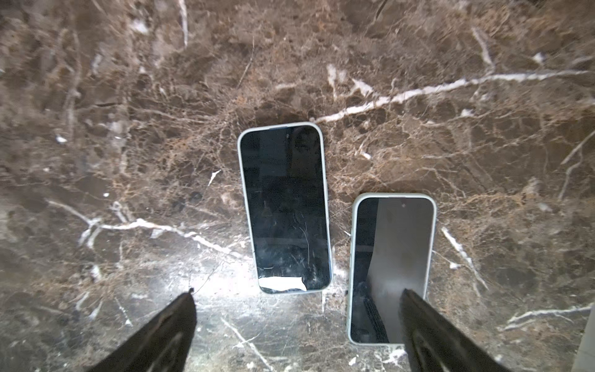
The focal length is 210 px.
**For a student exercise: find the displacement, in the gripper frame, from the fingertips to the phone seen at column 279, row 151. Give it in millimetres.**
Left 13 mm, up 30 mm, forward 112 mm

